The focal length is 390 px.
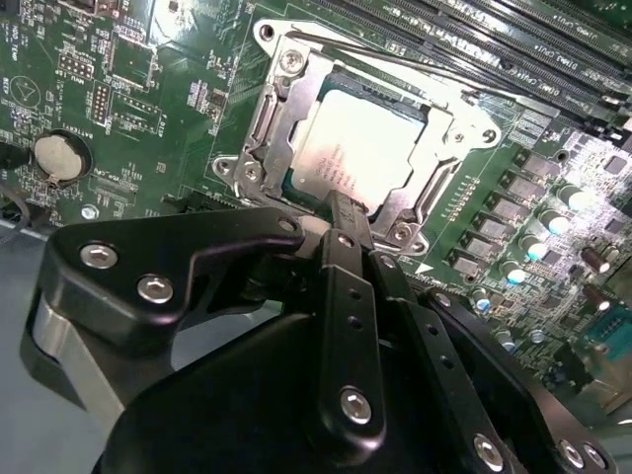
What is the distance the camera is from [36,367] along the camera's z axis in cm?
7.5

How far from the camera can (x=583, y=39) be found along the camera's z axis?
0.449ft

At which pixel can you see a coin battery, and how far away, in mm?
(57, 154), 164 mm

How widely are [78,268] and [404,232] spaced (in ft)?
0.442

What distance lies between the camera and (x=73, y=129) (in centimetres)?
16.6

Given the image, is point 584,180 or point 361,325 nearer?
point 361,325

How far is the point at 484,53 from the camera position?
14.1 centimetres

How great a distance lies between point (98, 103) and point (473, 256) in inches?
6.94

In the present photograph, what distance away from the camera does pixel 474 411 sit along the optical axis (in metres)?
0.073

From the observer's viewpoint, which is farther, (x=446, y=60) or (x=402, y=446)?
(x=446, y=60)

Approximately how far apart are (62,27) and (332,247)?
13.5 centimetres

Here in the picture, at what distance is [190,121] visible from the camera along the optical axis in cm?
16.1

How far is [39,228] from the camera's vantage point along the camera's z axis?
185mm

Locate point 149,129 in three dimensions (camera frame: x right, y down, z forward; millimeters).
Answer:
(-69, -44, 164)

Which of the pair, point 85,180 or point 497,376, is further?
point 85,180

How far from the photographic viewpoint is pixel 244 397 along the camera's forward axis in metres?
0.064

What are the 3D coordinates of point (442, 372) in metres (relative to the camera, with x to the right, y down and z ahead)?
(0.026, 0.028, 0.079)

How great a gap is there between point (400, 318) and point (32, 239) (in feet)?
0.576

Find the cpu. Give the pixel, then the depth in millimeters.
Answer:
(355,148), 154 millimeters
